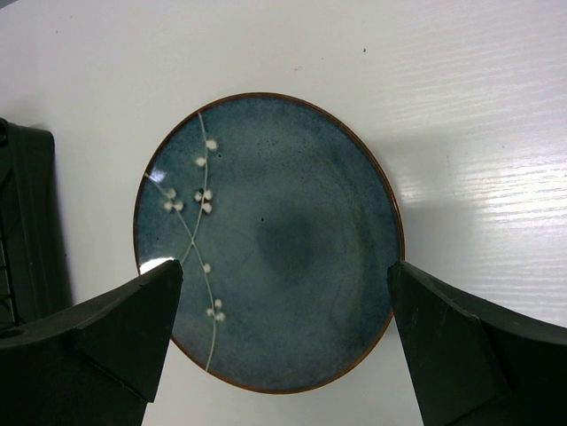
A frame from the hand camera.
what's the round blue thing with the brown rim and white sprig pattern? a ceramic plate
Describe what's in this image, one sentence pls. A blue-green plate with a brown rim and white berry-sprig decoration sits on a white surface between two dark gripper fingers, with part of a dark green container at the left edge.
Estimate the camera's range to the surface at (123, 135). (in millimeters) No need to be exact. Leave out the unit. 315
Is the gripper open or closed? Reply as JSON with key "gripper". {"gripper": "open"}
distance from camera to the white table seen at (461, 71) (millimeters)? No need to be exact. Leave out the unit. 209
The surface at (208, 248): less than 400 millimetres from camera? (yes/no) Yes.
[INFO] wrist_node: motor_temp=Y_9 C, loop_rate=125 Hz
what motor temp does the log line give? The log gives a motor temp of Y_9 C.
